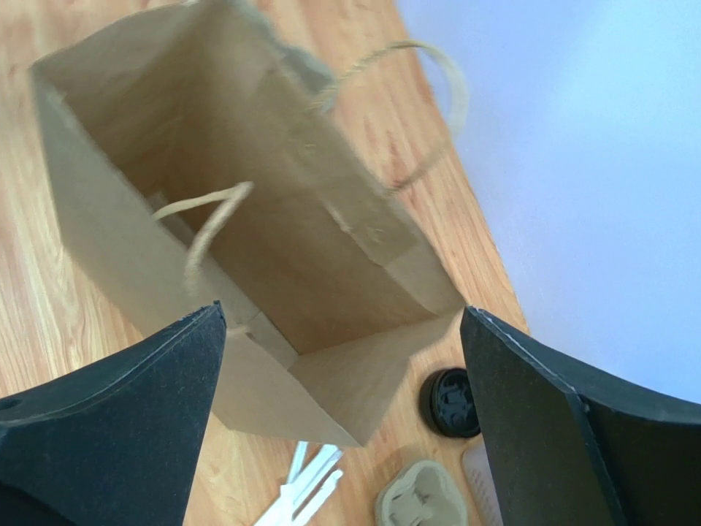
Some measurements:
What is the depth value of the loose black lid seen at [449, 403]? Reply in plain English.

The camera is 24.4 in from the loose black lid seen at [449, 403].

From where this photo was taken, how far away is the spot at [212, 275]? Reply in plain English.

21.9 in from the camera.

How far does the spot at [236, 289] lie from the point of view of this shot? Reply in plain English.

About 22.2 in.

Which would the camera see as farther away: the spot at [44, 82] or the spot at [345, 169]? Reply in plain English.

My answer is the spot at [345, 169].

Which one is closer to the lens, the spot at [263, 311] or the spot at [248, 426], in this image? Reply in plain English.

Going with the spot at [248, 426].

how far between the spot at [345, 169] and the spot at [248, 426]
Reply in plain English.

10.3 in

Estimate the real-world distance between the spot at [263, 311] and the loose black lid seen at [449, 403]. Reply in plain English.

Around 10.7 in, point to point.

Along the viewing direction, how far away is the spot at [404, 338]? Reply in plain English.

The spot at [404, 338] sits about 13.9 in away.

